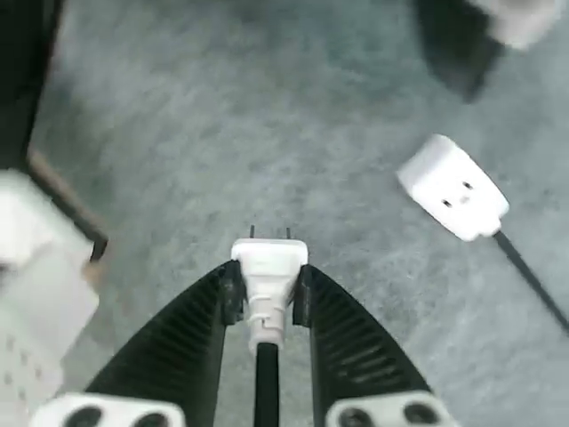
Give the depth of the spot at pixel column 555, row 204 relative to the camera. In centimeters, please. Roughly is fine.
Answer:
21 cm
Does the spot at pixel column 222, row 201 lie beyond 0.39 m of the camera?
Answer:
nope
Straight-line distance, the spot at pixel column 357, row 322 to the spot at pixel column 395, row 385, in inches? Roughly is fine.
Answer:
1 in
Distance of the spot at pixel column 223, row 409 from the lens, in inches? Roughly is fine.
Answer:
11 in
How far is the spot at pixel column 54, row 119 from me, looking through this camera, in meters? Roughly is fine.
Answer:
0.19 m
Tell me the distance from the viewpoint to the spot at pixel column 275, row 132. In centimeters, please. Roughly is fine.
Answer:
19 cm
